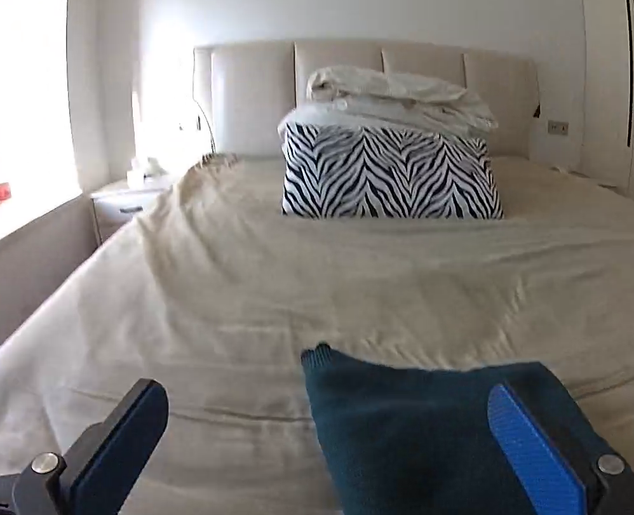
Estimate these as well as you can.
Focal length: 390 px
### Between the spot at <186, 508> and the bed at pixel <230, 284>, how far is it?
39.5 cm

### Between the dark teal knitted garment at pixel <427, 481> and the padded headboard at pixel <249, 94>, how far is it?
188.1 cm

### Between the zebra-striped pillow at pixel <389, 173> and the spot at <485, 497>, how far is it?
85.9 cm

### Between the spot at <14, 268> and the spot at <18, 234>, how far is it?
13.6 cm

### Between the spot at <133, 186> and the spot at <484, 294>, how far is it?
175.1 cm

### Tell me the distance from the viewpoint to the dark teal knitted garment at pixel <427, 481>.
23.5 cm

